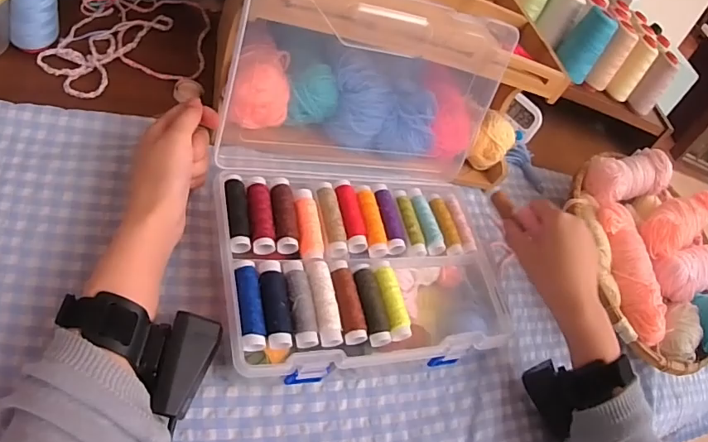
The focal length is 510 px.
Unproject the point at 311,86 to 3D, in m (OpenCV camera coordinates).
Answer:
(-0.037, -0.121, 0.448)

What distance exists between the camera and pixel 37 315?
0.984 ft

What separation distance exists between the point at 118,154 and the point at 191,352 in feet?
0.64

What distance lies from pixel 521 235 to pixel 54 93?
45.4 centimetres

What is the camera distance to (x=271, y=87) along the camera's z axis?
0.42 meters

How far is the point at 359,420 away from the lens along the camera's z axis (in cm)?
36.1

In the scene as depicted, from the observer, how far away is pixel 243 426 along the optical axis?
324 millimetres

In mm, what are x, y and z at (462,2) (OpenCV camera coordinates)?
(118, -219, 481)

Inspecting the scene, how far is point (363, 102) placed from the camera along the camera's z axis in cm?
45.9

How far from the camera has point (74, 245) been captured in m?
0.34

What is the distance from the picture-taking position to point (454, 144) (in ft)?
1.62

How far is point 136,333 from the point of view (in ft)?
0.93

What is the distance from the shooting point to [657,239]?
0.51 m

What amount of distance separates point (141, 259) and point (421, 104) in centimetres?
31.0

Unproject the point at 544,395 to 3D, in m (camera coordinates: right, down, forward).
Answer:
(0.174, 0.155, 0.414)
